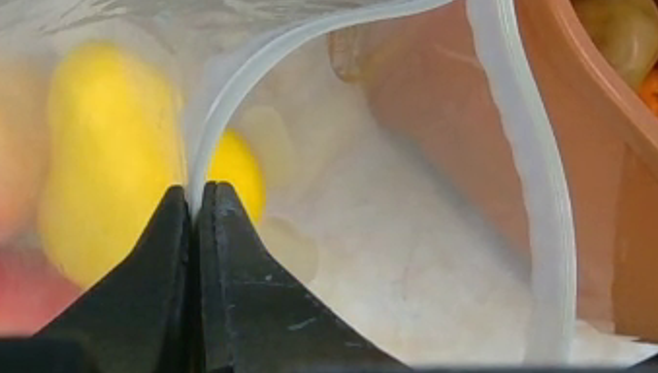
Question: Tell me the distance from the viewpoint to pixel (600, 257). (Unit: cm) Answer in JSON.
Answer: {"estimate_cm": 39.1}

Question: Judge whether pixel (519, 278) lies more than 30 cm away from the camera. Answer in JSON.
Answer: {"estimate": true}

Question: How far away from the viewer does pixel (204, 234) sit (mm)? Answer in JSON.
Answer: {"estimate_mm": 124}

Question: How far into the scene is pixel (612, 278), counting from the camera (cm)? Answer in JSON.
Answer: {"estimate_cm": 39.9}

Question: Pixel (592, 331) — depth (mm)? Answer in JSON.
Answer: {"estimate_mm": 495}

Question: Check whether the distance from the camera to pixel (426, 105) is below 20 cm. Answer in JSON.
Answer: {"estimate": false}

